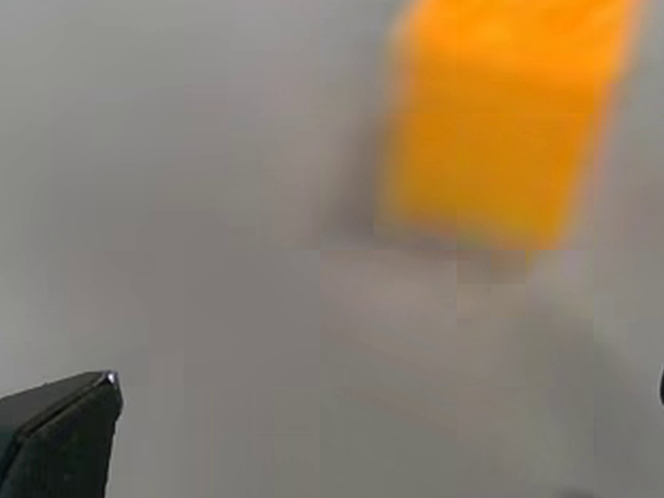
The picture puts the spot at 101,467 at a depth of 3.7 inches.
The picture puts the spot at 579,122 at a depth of 5.2 inches.
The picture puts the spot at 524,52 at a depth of 5.1 inches.
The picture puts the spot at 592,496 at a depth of 4.7 inches.
